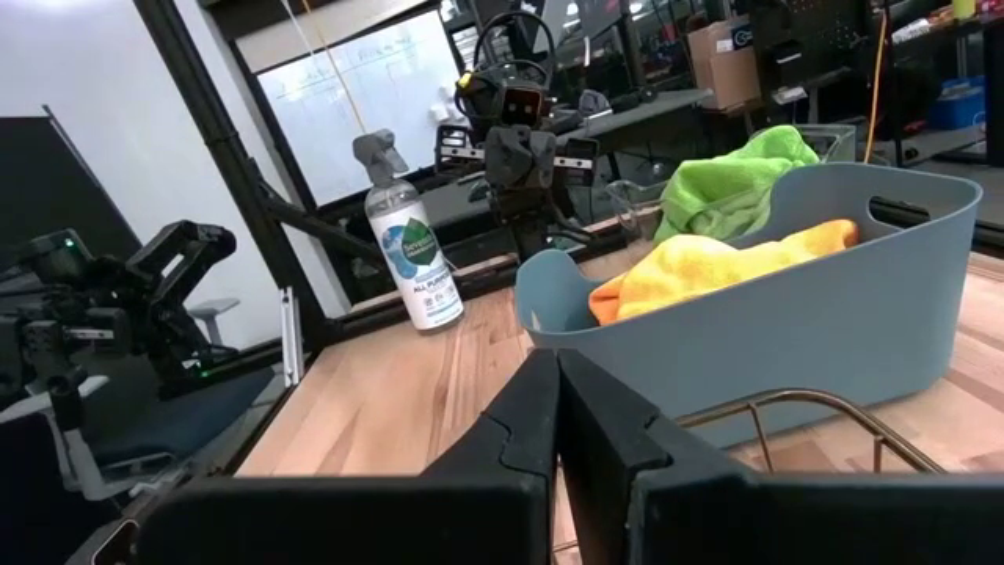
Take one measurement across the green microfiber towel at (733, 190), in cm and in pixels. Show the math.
Physical span ≈ 19.0 cm
Opposite edges: (663, 218), (818, 157)
Span in the image = √((818 - 663)² + (218 - 157)²) = 167 px
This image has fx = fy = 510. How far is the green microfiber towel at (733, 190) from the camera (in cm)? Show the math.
Distance = focal length · physical span / span in the image = 510 · 19.0 / 167 = 58.0 cm
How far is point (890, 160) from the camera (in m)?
3.058
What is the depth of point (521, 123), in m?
0.578
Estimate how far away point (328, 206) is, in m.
3.575
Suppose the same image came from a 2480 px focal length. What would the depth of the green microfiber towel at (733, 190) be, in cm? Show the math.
Distance = focal length · physical span / span in the image = 2480 · 19.0 / 167 = 282.2 cm
